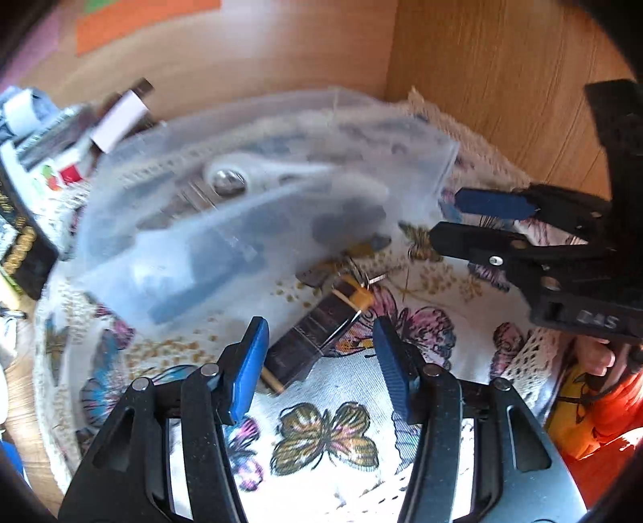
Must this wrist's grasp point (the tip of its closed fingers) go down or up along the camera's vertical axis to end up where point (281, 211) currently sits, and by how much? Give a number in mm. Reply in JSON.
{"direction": "up", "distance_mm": 57}

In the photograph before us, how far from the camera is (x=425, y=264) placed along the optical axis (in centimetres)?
17.3

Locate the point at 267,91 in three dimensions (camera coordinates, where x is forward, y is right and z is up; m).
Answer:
(0.314, -0.084, 0.263)

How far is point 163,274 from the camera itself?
9.2cm

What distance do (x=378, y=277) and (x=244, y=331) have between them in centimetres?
9.3

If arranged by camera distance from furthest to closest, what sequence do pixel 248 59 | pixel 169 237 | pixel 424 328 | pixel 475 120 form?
pixel 475 120 → pixel 248 59 → pixel 424 328 → pixel 169 237

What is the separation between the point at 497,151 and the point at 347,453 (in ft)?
1.321

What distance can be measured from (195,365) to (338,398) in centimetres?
8.0

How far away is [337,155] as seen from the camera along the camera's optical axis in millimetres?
265

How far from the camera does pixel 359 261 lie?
0.169 metres

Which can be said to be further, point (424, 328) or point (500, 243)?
point (424, 328)

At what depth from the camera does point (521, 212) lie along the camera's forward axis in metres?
0.120

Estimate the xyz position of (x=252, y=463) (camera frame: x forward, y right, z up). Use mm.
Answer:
(87, -34, -100)

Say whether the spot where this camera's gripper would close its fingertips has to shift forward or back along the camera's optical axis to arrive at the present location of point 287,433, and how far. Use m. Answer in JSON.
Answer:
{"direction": "back", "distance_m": 0.031}

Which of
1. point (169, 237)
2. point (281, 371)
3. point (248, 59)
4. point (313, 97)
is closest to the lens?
point (169, 237)

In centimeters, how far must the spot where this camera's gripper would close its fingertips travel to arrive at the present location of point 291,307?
2.4

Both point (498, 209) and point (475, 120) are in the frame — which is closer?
point (498, 209)

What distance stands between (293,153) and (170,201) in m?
0.145

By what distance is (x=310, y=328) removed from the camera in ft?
0.416

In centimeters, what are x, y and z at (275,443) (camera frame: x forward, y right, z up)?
(9.6, -2.3, -9.1)

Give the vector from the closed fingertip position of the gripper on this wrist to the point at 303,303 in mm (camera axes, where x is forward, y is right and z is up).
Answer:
(16, -11, 9)

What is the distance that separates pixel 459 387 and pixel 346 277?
107mm

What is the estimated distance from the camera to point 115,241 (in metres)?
0.162

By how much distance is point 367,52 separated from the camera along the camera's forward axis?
327 millimetres

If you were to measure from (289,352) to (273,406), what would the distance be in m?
0.031

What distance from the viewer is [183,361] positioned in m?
0.116

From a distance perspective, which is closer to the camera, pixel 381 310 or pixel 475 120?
pixel 381 310
